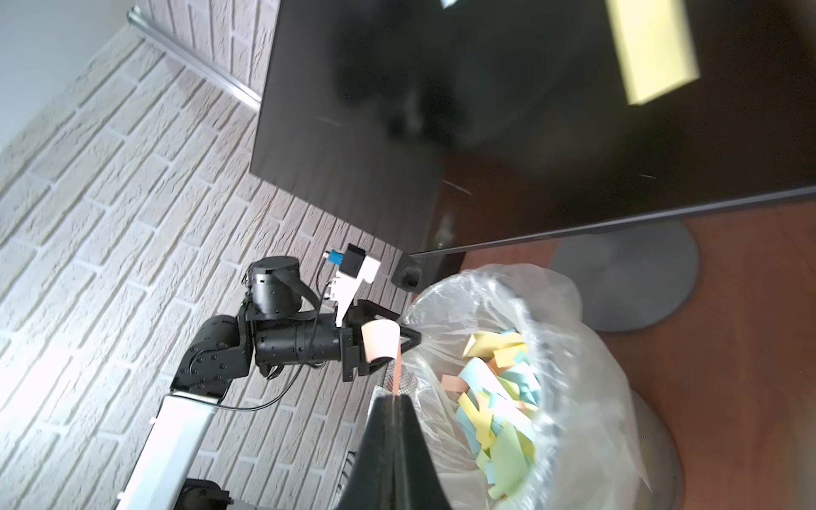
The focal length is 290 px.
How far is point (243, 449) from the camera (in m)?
0.681
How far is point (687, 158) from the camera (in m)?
0.208
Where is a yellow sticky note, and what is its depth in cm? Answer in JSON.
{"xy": [483, 342], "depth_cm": 37.8}
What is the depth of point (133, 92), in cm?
67.2
